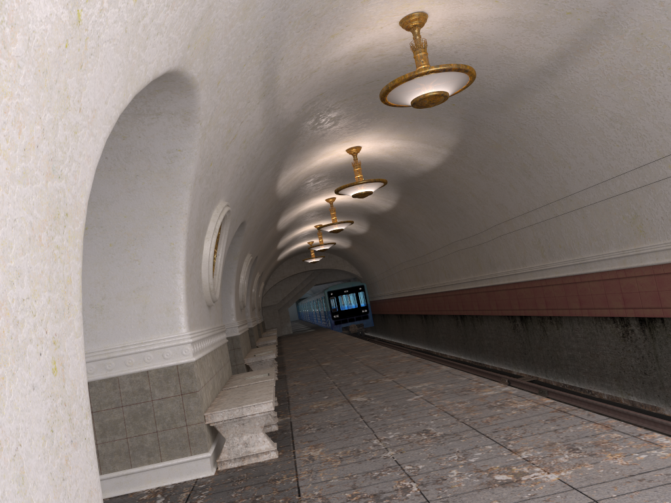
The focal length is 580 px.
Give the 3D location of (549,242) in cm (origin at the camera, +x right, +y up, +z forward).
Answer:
(366, 16, 994)

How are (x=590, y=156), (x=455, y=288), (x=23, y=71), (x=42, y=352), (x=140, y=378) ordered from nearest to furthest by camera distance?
(x=23, y=71) → (x=42, y=352) → (x=140, y=378) → (x=590, y=156) → (x=455, y=288)

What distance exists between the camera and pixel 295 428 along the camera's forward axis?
246 inches

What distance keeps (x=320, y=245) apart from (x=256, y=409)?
14887 millimetres

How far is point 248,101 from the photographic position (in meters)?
5.43

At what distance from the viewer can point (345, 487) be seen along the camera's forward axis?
396 cm

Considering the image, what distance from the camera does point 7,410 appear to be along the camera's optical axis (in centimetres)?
165

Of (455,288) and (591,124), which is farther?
(455,288)

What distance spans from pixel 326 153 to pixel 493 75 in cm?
389

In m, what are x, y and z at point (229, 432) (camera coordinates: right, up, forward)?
(-0.94, -1.60, 5.14)

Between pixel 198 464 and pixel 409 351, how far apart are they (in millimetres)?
15229

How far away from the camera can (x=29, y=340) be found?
6.07 ft

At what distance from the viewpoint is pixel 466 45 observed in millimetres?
6817

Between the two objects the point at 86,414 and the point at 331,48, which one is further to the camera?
the point at 331,48

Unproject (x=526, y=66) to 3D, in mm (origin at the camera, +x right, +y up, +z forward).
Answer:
(2299, 2228, 6993)

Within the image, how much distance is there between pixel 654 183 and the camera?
696 centimetres

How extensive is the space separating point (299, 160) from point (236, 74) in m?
5.37

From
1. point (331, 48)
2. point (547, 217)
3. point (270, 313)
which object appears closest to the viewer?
point (331, 48)

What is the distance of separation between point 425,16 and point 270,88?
1.79m

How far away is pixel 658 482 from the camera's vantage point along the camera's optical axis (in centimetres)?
308

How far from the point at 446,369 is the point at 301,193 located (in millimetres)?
6222

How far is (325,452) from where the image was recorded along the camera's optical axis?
500 cm

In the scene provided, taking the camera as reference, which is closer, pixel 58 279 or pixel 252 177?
pixel 58 279
